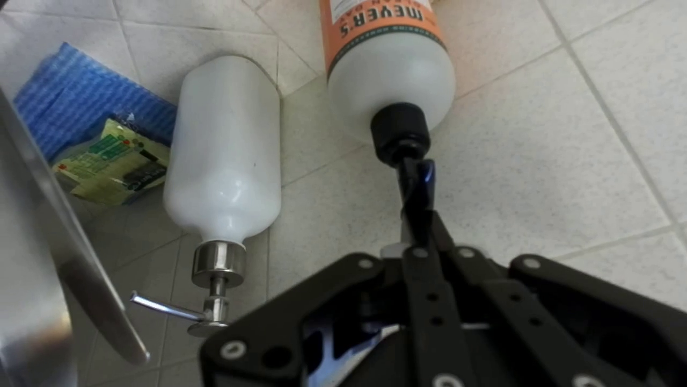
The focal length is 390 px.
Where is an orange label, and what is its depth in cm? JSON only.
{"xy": [356, 19], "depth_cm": 19.9}
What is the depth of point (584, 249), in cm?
16.7
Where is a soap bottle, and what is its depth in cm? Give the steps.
Pixel: (389, 67)
Edges: (327, 73), (450, 60)
Span in the image = sqrt((450 - 327)^2 + (73 - 60)^2) = 124 px
True span ≈ 6.1 cm
Depth = focal length * true span / span in the image = 390 * 6.1 / 124 = 19.2 cm
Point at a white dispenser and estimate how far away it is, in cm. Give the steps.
Pixel: (223, 186)
Edges: (165, 183), (279, 210)
Span in the image = sqrt((279 - 165)^2 + (210 - 183)^2) = 117 px
True span ≈ 7.5 cm
Depth = focal length * true span / span in the image = 390 * 7.5 / 117 = 25.0 cm
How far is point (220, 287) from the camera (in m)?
0.234
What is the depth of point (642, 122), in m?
0.173
